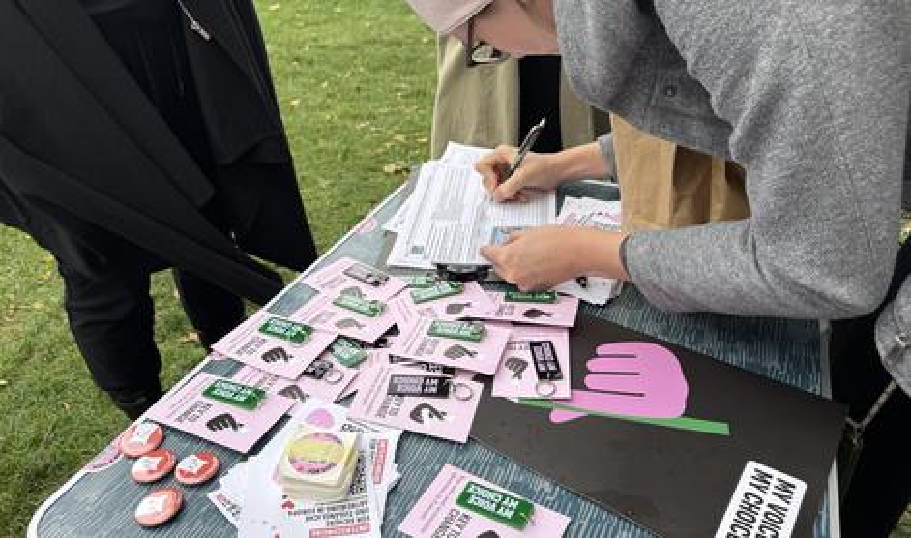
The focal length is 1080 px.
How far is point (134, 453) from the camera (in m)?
1.14
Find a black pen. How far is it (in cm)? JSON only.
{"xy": [525, 148], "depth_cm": 156.7}
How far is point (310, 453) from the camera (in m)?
1.10
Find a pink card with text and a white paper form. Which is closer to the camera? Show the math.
Pink card with text: pixel (217, 415), depth ~ 118.3 cm
White paper form: pixel (459, 217), depth ~ 151.8 cm
Compare the depths: 118.3 < 151.8
Closer: pink card with text
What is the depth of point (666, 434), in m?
1.14
